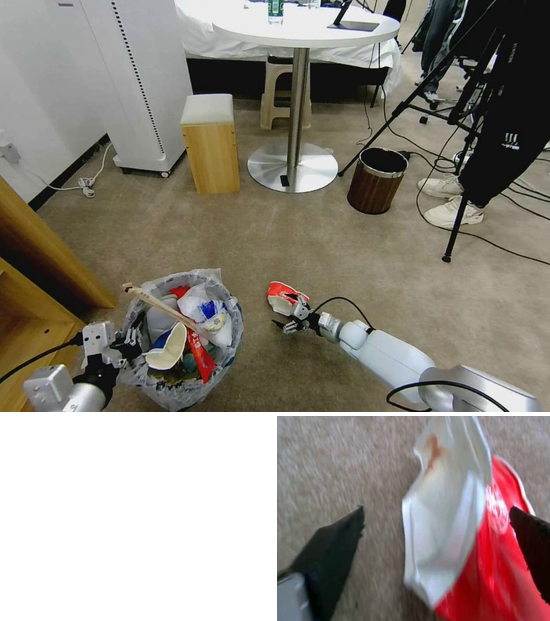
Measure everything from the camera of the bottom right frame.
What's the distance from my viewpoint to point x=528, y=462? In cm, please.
About 20.7 cm.

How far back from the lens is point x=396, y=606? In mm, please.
It's 112 mm away.

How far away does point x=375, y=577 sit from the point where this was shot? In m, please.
The camera is 0.117 m from point x=375, y=577.

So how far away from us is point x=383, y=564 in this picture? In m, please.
It's roughly 0.121 m from the lens.

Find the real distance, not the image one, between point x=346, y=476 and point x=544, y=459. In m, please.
Best guess: 0.225 m.

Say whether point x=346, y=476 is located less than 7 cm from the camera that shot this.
no

